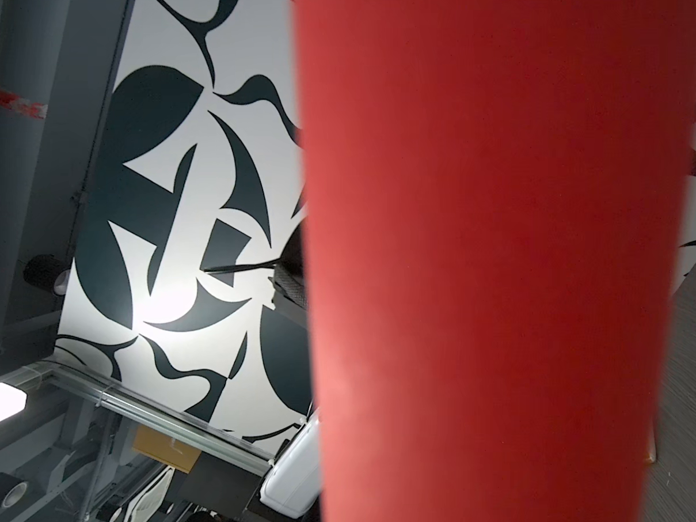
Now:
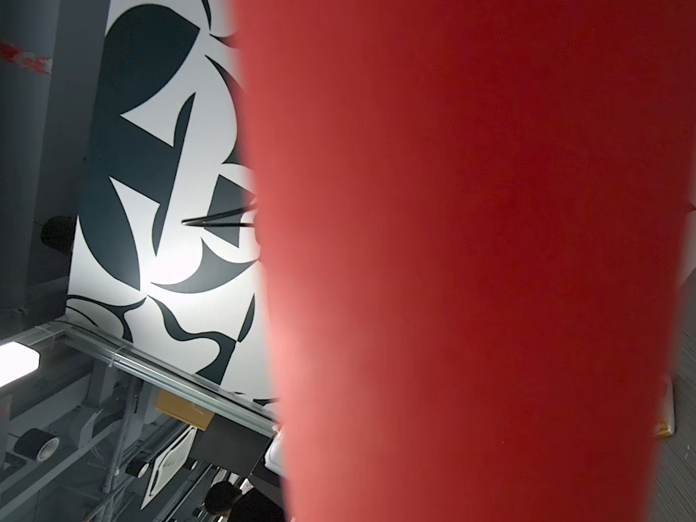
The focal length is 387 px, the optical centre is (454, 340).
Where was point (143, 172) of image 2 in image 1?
[141, 216]
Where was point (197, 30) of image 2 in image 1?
[201, 88]
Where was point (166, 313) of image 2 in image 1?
[157, 351]
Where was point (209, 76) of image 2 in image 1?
[210, 129]
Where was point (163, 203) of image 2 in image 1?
[160, 245]
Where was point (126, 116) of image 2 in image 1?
[128, 165]
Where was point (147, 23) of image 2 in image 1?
[152, 82]
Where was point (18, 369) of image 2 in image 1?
[4, 410]
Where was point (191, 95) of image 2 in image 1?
[193, 146]
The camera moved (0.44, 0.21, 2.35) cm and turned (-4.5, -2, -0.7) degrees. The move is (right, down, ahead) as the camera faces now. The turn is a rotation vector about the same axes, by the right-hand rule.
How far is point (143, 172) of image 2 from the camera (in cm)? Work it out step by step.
In image 1: (141, 216)
Lens distortion: small, but non-square pixels can throw off triangulation
Depth by eye ≈ 61.8 cm
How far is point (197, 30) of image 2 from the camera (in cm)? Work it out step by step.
In image 1: (201, 88)
Lens distortion: small, but non-square pixels can throw off triangulation
Depth by eye ≈ 54.8 cm
